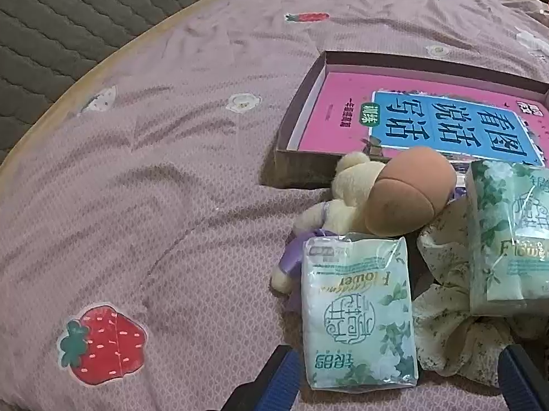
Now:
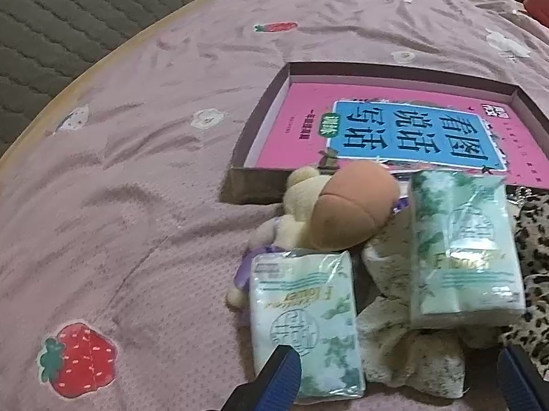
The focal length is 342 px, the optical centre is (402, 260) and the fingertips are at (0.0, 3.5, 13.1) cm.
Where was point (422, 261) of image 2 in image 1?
[486, 248]
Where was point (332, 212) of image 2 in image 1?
[392, 196]
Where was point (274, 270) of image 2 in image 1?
[329, 254]
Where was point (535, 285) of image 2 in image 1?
out of view
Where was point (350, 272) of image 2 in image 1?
[406, 259]
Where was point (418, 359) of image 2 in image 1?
[473, 348]
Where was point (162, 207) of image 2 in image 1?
[199, 189]
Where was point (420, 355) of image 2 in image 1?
[476, 344]
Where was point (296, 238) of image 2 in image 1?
[347, 223]
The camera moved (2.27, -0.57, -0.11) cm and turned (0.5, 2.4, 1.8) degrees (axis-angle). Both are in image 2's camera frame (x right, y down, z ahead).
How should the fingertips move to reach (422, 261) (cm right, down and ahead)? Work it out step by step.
Match in image 1: (486, 248)
Lens distortion: small
Corrected for the turn = (486, 248) rotated by (-0.5, -2.4, -1.8) degrees = (471, 249)
Disparity in x = 471 - 422 = 49 px
Pixels from centre = 471 - 402 = 69 px
Depth = (focal length × move right - pixels from centre × move ahead) / disparity = (342 × 2.27 - 69 × (-0.11)) / 49 = (776.34 - (-7.59)) / 49 = 783.93 / 49 = 16.0 cm
Right of the camera = (x - centre x) × depth / focal length = (422 - 402) × 16.0 / 342 = 0.9 cm
Down from the camera = (y - centre y) × depth / focal length = (261 - 260) × 16.0 / 342 = 0.0 cm
From the fingertips = (right, down, depth) - fingertips = (0.9, 0.0, 16.0) - (0.0, 3.5, 13.1) = (0.9, -3.5, 2.9) cm
If I closed now, would that point be between the fingertips? no
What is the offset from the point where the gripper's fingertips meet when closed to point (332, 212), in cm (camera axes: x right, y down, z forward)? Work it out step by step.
Match in image 1: (392, 196)
Lens distortion: small
Corrected for the turn = (392, 196) rotated by (-0.5, -2.4, -1.8) degrees = (376, 200)
Disparity in x = 376 - 332 = 44 px
Pixels from centre = 376 - 402 = -26 px
Depth = (focal length × move right - pixels from centre × move ahead) / disparity = (342 × 2.27 - (-26) × (-0.11)) / 44 = (776.34 - 2.86) / 44 = 773.48 / 44 = 17.6 cm
Right of the camera = (x - centre x) × depth / focal length = (332 - 402) × 17.6 / 342 = -3.6 cm
Down from the camera = (y - centre y) × depth / focal length = (212 - 260) × 17.6 / 342 = -2.5 cm
From the fingertips = (right, down, depth) - fingertips = (-3.6, -2.5, 17.6) - (0.0, 3.5, 13.1) = (-3.6, -6.0, 4.5) cm
If I closed now, would that point be between the fingertips? no
